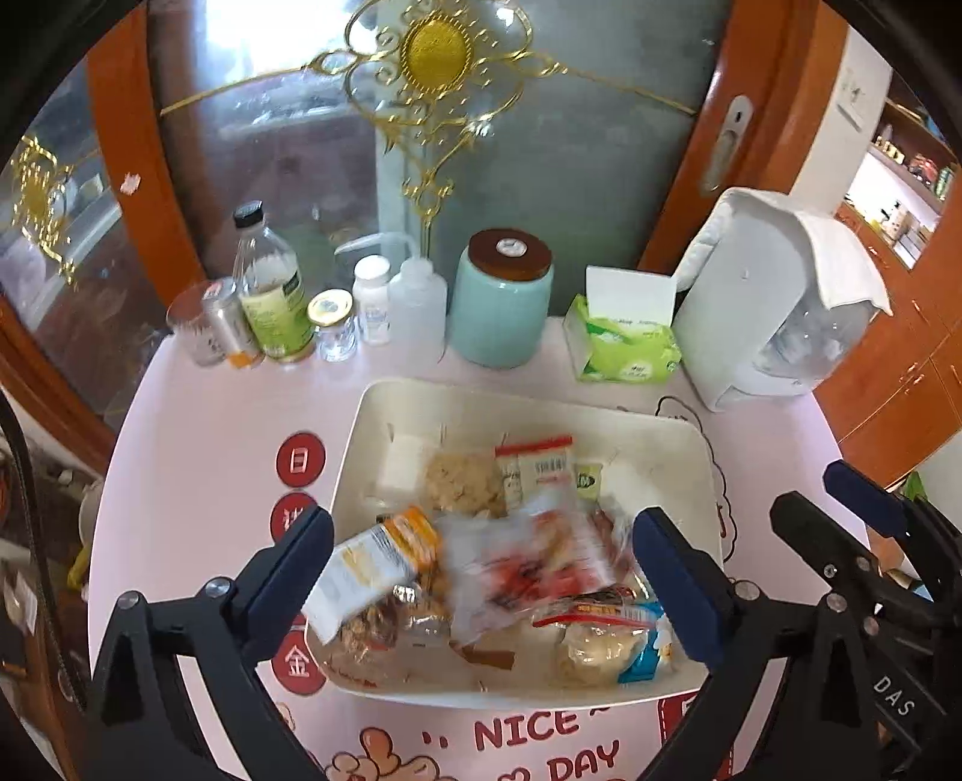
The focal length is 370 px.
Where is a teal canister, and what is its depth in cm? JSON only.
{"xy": [505, 272], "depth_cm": 33.3}
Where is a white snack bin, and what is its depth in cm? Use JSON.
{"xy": [656, 462], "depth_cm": 36.0}
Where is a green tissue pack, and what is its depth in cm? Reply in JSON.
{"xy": [609, 351], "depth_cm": 39.2}
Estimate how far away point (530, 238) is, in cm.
35.9
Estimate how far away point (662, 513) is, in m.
0.10
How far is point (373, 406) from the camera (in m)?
0.31
